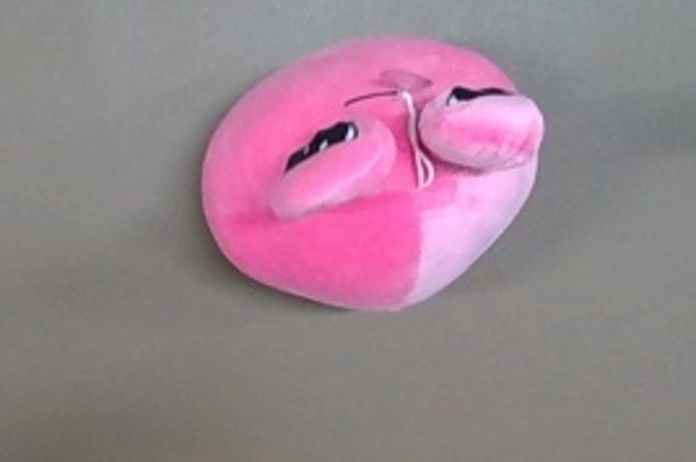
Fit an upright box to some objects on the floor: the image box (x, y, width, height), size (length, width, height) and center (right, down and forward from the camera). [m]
1. pink plush toy: [203, 36, 340, 273], [0.169, 0.139, 0.188], [0.005, -0.028, 0.568] m

